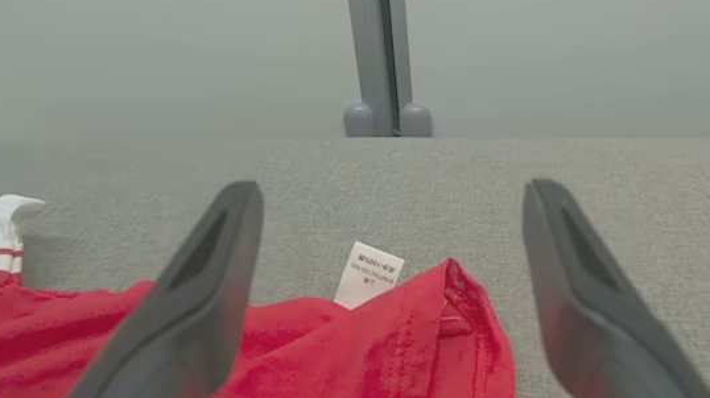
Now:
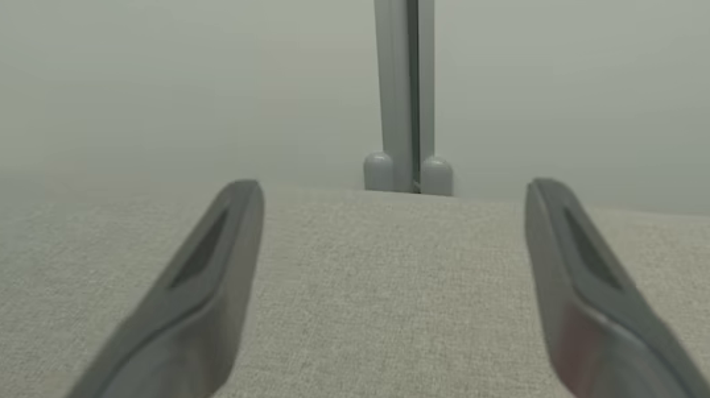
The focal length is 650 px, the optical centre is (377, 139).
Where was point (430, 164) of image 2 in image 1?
[410, 110]
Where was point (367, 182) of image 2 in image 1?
[347, 131]
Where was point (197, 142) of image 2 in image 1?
[178, 106]
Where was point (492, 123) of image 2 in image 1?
[467, 66]
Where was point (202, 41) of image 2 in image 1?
[174, 4]
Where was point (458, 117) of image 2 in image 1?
[433, 63]
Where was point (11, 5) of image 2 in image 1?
out of view
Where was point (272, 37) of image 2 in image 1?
out of view
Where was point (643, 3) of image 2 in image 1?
out of view
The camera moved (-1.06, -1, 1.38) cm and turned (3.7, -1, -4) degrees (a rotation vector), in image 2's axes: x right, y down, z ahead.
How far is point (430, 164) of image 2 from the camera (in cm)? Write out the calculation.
In image 1: (410, 110)
Lens distortion: small
Corrected for the turn = (410, 110) rotated by (-3.7, 1, 4) degrees = (422, 155)
Shift in y = 155 − 164 = -9 px, too small to triangulate
Depth ≈ 81.5 cm
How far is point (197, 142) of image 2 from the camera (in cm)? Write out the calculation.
In image 1: (178, 106)
Lens distortion: small
Corrected for the turn = (178, 106) rotated by (-3.7, 1, 4) degrees = (192, 135)
Shift in y = 135 − 142 = -7 px, too small to triangulate
Depth ≈ 88.6 cm
